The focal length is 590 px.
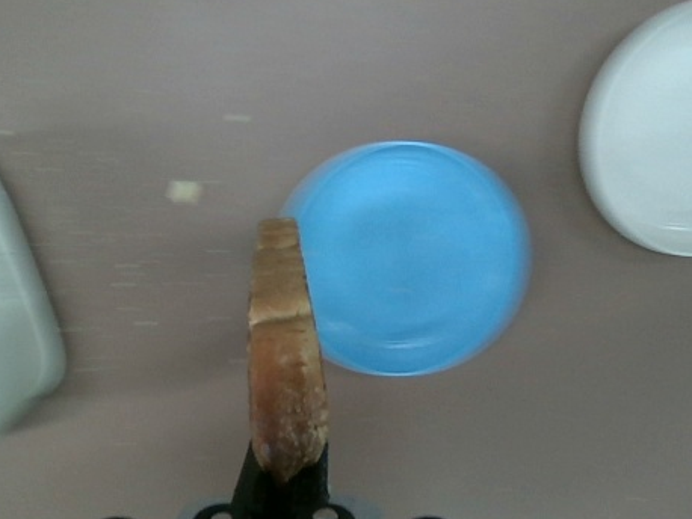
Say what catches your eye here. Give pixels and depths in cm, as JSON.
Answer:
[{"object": "bread slice", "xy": [284, 364], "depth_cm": 13.9}]

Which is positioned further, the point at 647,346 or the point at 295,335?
the point at 647,346

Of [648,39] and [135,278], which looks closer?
[648,39]

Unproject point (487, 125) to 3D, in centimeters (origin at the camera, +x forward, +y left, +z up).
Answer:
(47.3, -11.3, 10.8)

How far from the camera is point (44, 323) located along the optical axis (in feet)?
1.61

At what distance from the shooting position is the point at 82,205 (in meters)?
0.48

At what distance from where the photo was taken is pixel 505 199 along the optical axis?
1.541 ft

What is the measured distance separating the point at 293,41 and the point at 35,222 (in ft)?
0.86

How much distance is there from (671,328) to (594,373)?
0.252ft

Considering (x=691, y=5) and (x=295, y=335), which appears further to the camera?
(x=691, y=5)

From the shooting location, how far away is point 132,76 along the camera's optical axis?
1.484 feet

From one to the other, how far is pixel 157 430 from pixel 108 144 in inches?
10.35

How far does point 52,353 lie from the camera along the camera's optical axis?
0.50 metres

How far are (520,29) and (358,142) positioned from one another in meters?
0.15

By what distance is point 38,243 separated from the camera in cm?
48.5

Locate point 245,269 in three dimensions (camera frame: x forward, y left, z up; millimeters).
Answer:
(498, 86, -8)

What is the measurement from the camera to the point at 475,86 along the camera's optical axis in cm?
46.5

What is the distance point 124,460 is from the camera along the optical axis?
1.784ft
